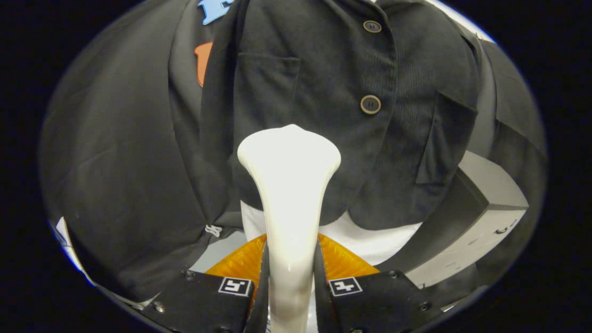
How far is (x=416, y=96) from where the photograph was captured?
153mm

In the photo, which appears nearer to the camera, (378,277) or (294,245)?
(378,277)

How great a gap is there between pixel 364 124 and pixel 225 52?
8.29 inches

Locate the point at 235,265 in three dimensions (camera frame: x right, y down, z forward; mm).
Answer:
(-38, 71, 85)

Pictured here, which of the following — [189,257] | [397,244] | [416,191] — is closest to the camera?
[416,191]

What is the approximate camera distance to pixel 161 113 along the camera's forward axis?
21.60 inches

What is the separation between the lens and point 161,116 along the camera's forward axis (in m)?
0.558

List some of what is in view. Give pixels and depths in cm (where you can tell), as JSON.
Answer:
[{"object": "white box-like cabinet", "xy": [487, 212]}, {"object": "dark button-up jacket", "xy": [322, 105], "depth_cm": 18.3}, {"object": "white garment steamer", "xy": [290, 185], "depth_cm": 12.8}, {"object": "chest pocket", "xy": [266, 87], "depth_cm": 17.8}]

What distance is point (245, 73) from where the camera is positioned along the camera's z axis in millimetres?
170

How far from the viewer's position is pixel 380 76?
0.151 meters

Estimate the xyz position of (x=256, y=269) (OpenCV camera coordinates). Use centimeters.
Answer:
(-2.4, 7.1, 8.3)

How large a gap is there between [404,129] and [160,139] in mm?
877

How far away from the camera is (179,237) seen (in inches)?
37.05

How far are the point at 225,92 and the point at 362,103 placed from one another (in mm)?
178

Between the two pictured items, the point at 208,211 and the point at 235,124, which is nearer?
the point at 235,124

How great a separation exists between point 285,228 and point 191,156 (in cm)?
88.5

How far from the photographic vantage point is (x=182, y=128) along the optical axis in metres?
0.681

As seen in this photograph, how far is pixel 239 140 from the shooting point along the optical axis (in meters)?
0.215
